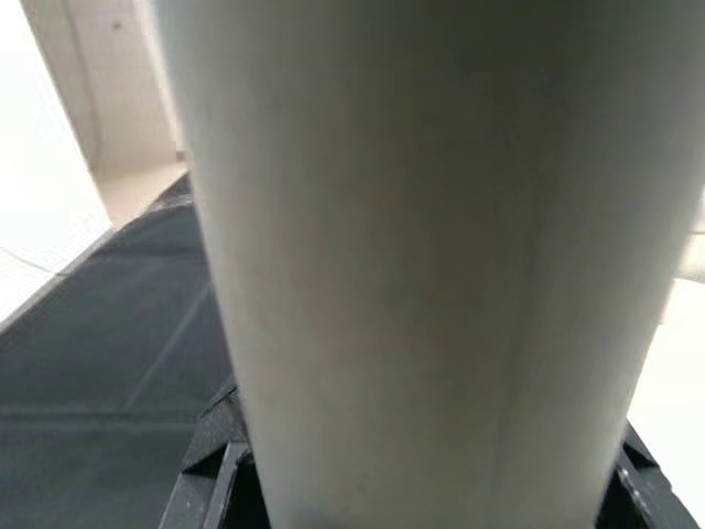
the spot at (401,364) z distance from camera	0.049 m
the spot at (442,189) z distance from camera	0.040 m
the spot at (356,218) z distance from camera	0.043 m
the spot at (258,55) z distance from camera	0.039 m
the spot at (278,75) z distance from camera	0.039 m
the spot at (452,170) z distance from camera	0.040 m
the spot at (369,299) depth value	0.046 m
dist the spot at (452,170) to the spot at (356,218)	0.010 m
